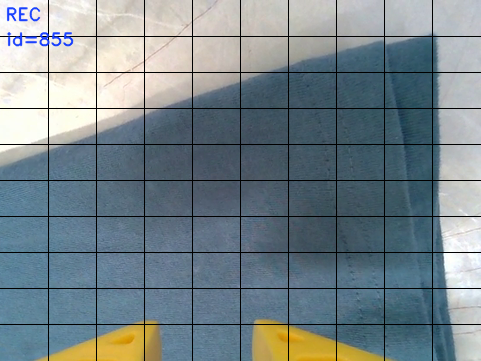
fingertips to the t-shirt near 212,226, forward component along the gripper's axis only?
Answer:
32 mm
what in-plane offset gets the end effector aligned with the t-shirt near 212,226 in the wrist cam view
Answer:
right by 3 mm; up by 17 mm
